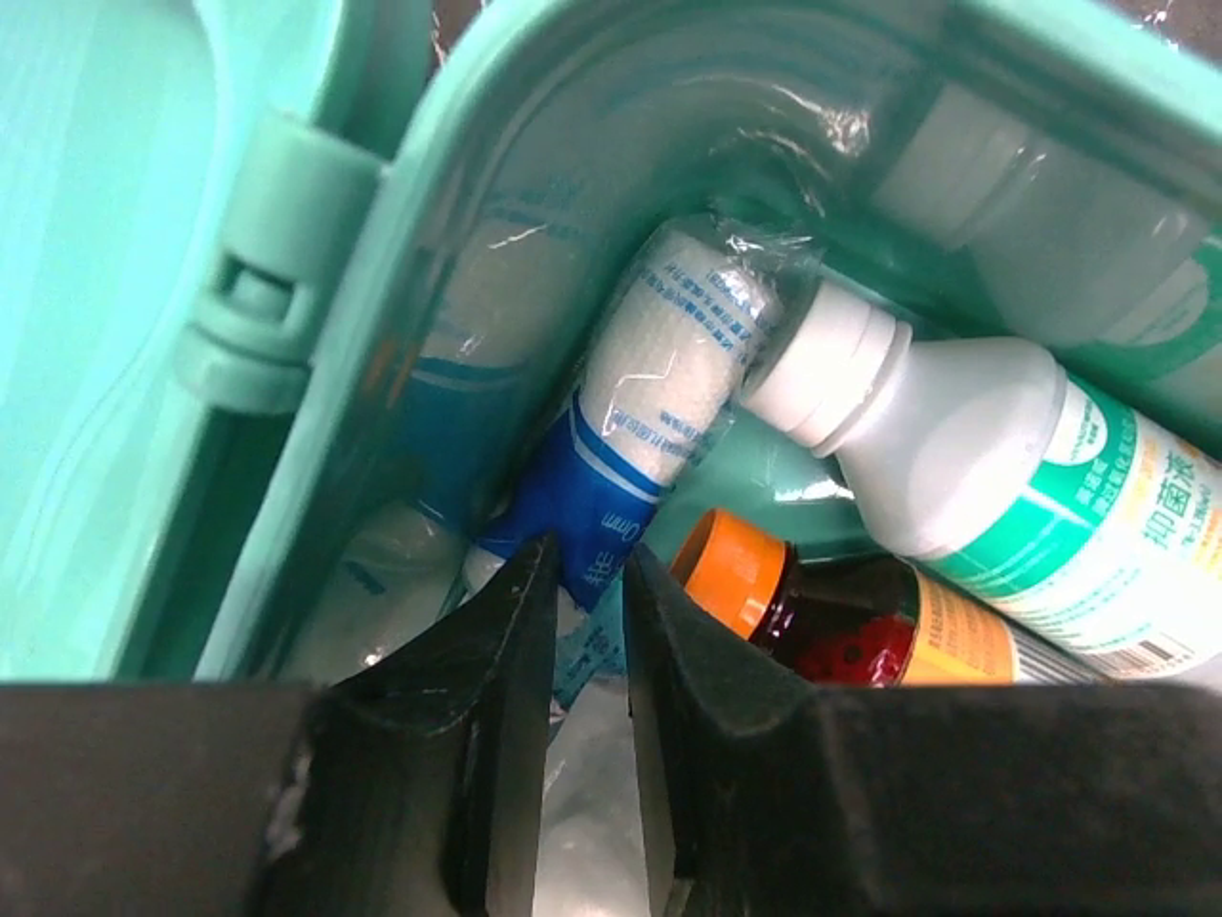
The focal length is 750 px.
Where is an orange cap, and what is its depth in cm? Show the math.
Position in the image: (728, 564)
Edge pixels: (684, 545), (772, 595)
Span in pixels = √((772 - 684)² + (595 - 545)²) = 101 px
True span ≈ 2.0 cm
Distance from the camera = focal length × true span / span in pixels = 750 × 2.0 / 101 = 14.9 cm
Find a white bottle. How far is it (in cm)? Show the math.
Position in the image: (995, 469)
Edge pixels: (956, 581), (1071, 379)
Span in pixels = √((1071 - 956)² + (581 - 379)²) = 232 px
True span ≈ 4.0 cm
Distance from the camera = focal length × true span / span in pixels = 750 × 4.0 / 232 = 12.9 cm
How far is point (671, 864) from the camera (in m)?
0.07
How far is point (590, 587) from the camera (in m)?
0.15
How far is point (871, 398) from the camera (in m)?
0.13
